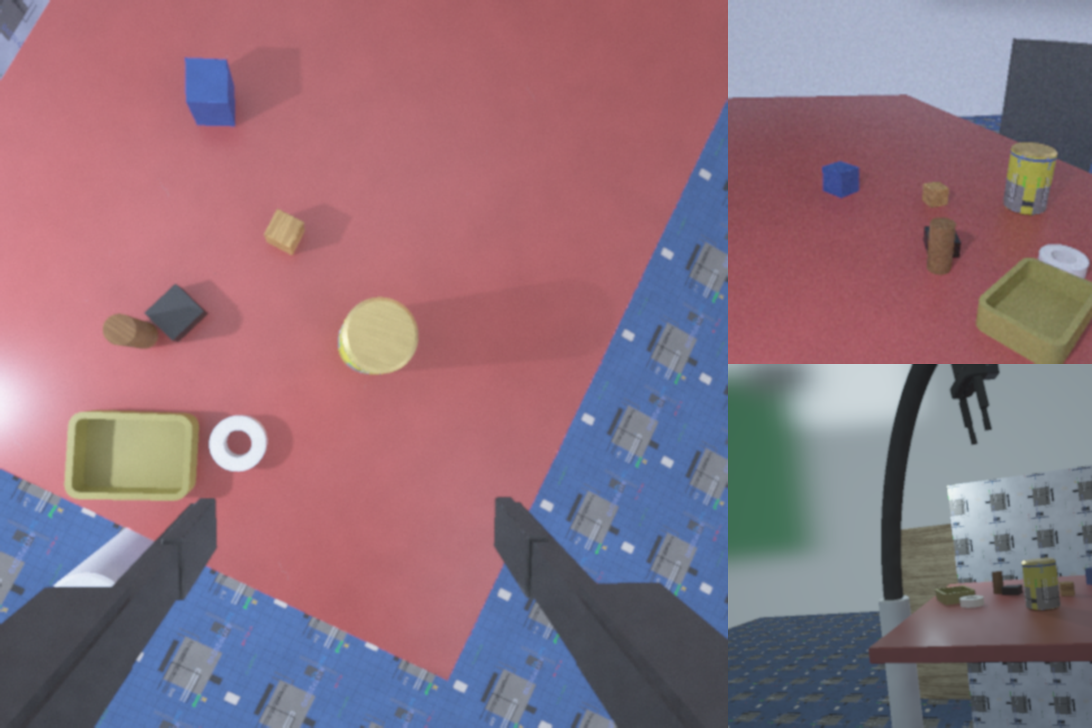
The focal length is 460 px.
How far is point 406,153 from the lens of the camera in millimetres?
561

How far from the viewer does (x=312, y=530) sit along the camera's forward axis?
0.538m

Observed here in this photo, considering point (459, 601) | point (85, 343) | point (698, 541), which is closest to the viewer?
point (85, 343)

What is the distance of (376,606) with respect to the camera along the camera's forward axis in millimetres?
543

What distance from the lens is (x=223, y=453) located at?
0.511 m

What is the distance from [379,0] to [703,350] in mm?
1606

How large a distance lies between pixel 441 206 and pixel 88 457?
1.654ft

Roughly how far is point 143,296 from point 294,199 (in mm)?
208

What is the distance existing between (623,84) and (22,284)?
77.0cm

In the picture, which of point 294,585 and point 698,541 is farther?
point 698,541

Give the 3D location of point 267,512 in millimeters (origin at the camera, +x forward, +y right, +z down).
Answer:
(533, -112, 173)

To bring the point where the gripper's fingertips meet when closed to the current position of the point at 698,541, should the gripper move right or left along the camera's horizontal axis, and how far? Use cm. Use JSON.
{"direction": "right", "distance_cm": 115.1}

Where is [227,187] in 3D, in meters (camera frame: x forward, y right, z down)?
(0.538, -0.161, -0.206)

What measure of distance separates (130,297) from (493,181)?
456 mm

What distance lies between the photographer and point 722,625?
5.170 feet

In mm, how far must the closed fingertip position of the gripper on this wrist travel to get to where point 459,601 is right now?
490

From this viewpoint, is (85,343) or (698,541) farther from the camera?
(698,541)

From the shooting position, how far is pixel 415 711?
146.0 cm

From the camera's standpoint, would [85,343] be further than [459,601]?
No

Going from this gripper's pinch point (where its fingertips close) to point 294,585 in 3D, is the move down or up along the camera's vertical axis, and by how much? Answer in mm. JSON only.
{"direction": "down", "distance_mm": 209}

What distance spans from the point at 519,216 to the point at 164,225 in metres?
0.427

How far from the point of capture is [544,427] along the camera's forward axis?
570mm

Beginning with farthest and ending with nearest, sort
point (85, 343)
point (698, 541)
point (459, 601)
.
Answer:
point (698, 541), point (459, 601), point (85, 343)

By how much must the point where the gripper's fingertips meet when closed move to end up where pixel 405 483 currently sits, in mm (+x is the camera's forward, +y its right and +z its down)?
(409, 51, 95)

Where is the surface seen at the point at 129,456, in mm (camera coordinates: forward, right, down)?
(516, -264, 104)

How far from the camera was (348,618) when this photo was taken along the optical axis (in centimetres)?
53.9

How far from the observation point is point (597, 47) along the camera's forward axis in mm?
591
